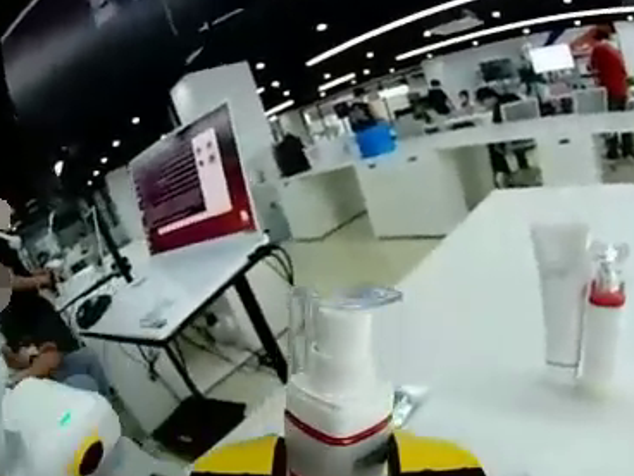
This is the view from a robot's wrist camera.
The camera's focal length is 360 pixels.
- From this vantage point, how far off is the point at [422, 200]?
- Approximately 282.2 centimetres.
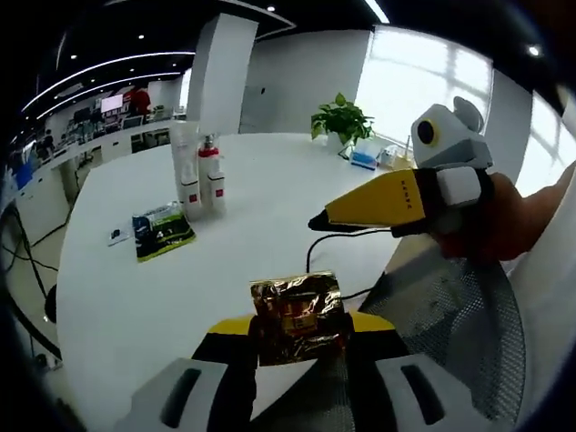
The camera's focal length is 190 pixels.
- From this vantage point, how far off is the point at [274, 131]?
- Approximately 303.3 centimetres.
